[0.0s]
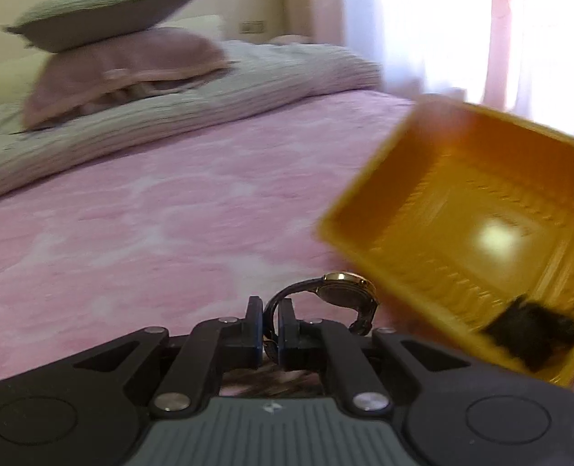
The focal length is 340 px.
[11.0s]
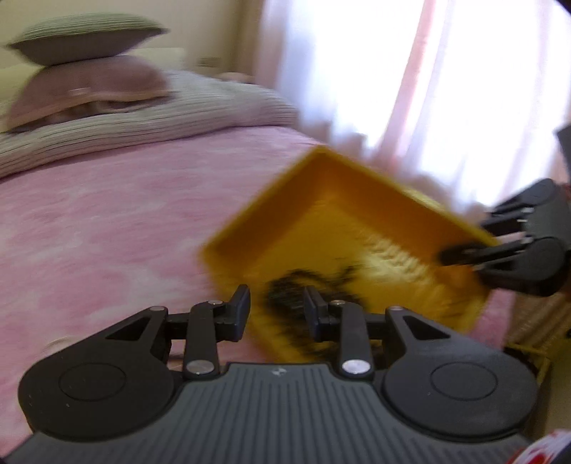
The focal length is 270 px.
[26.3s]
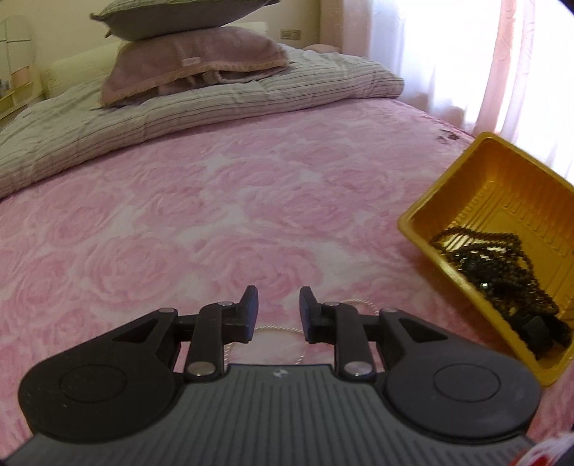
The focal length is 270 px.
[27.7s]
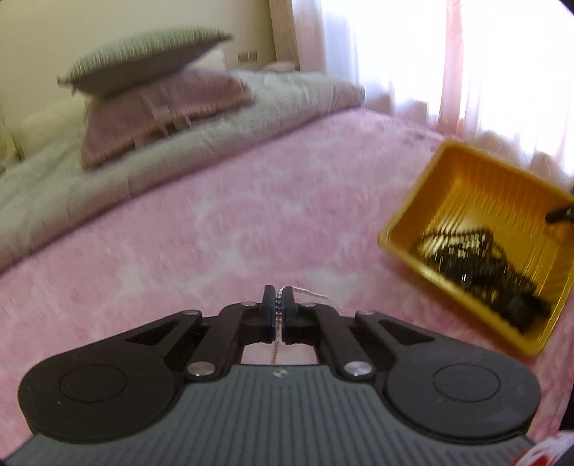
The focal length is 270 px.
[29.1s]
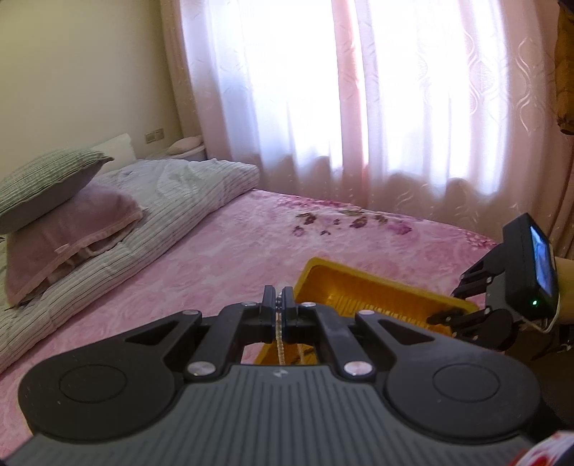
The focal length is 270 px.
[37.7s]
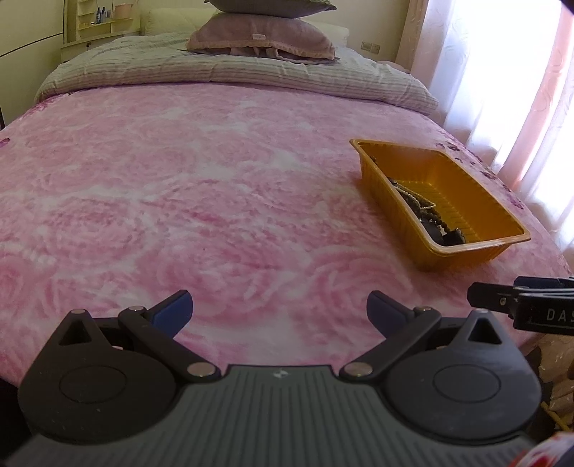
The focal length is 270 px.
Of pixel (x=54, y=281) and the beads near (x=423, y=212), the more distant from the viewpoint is the beads near (x=423, y=212).
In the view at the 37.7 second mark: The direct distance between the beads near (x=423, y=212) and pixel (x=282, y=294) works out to 23.4 cm.
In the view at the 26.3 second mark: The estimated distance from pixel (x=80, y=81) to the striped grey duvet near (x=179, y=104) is 128.9 cm.
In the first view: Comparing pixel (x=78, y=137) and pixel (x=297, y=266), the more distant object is pixel (x=78, y=137).
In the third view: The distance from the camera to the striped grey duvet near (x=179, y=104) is 50.6 cm.
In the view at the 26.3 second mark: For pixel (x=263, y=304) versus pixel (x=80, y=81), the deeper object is pixel (x=80, y=81).
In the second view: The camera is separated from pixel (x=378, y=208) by 29.6 cm.
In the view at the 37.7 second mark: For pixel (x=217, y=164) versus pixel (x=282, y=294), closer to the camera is pixel (x=282, y=294).
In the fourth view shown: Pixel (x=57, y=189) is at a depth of 46.2 cm.
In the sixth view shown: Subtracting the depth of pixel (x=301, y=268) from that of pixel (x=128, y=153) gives 12.2 cm.
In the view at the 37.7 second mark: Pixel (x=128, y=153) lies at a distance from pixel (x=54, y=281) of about 26.3 cm.
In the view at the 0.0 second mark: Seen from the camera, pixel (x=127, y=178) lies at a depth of 51.9 cm.
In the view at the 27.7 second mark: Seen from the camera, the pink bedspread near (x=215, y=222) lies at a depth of 45.9 cm.
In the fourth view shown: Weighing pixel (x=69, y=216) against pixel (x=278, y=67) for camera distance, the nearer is pixel (x=69, y=216).
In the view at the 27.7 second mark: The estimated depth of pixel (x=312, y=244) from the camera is 39.9 cm.
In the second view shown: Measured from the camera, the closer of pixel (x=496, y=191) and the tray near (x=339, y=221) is the tray near (x=339, y=221).
